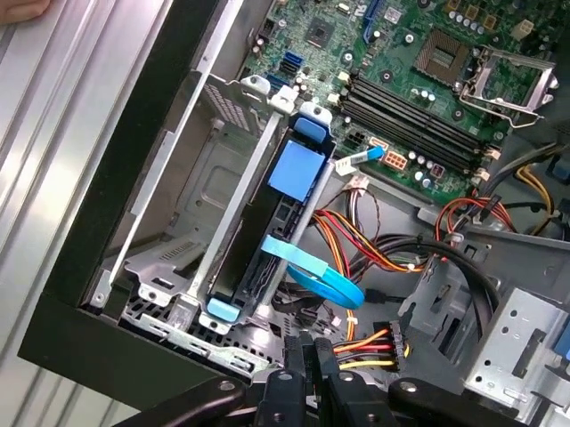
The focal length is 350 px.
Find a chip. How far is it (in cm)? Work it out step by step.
Pixel: (442, 57)
Edges: (422, 47), (462, 67)
Span in the image = √((462 − 422)² + (67 − 47)²) = 45 px
True span ≈ 4.3 cm
Depth = focal length × true span ÷ span in the image = 350 × 4.3 ÷ 45 = 33.4 cm
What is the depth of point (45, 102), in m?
0.335
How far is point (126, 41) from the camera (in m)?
0.334
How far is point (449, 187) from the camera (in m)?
0.336
